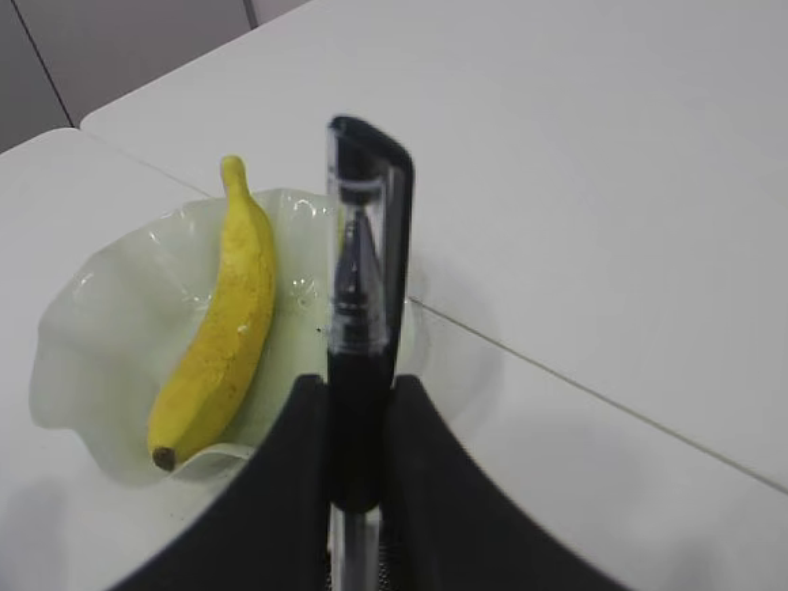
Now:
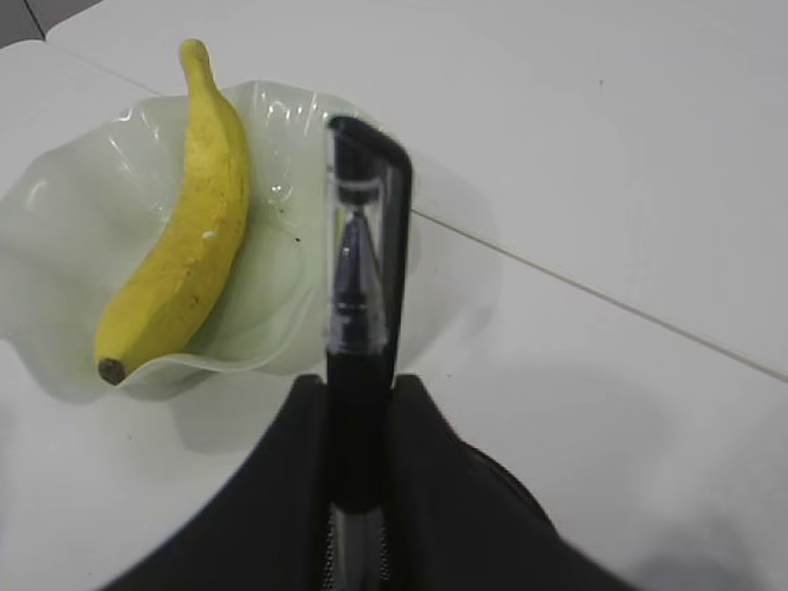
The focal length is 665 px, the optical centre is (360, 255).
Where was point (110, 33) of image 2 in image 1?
[141, 123]
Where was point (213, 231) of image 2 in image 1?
[247, 325]
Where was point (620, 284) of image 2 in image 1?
[606, 380]
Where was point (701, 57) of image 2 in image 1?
[677, 167]
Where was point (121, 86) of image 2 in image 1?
[153, 176]
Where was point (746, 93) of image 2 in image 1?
[716, 203]
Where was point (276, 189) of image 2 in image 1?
[300, 282]
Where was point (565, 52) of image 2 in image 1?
[556, 158]
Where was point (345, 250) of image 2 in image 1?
moved
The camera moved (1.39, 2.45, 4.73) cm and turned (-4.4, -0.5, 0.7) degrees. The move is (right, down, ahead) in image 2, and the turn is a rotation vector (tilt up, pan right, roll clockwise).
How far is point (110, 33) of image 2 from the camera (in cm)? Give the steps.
Match in image 1: (141, 123)
Lens distortion: small
With the camera's turn undone = (141, 123) rotated by (4.4, 0.5, -0.7) degrees = (142, 72)
Shift in y = 72 - 33 = 39 px
Pixels from centre = 72 - 255 = -183 px
Depth = (focal length × move down - pixels from centre × move ahead) / shift = (665 × 2.45 - (-183) × 4.73) / 39 = (1629.25 - (-865.59)) / 39 = 2494.84 / 39 = 64.0 cm
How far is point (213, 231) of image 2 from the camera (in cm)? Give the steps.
Match in image 1: (247, 325)
Lens distortion: small
With the camera's turn undone = (247, 325) rotated by (4.4, 0.5, -0.7) degrees = (254, 275)
Shift in y = 275 - 231 = 44 px
Pixels from centre = 275 - 255 = 20 px
Depth = (focal length × move down - pixels from centre × move ahead) / shift = (665 × 2.45 - 20 × 4.73) / 44 = (1629.25 - 94.6) / 44 = 1534.65 / 44 = 34.9 cm
